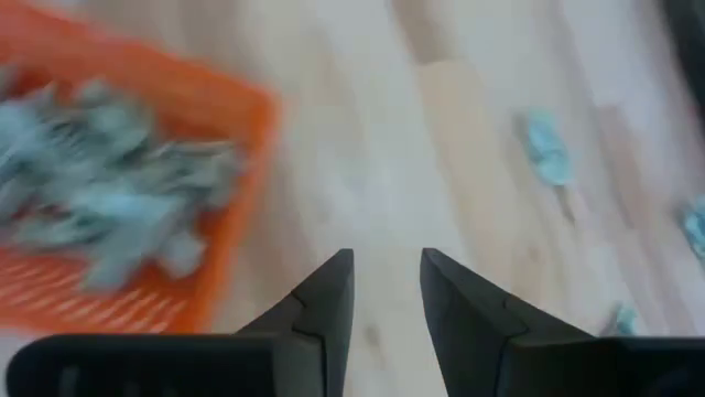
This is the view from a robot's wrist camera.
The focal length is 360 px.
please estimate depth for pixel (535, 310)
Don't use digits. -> Sixty-eight millimetres
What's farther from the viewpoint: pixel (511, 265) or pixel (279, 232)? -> Pixel (511, 265)
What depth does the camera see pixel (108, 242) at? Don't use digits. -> One hundred fifty-two millimetres
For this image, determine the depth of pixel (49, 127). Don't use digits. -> One hundred fifty-four millimetres
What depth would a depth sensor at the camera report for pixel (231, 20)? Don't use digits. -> Two hundred four millimetres
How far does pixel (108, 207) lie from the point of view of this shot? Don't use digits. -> One hundred fifty-three millimetres
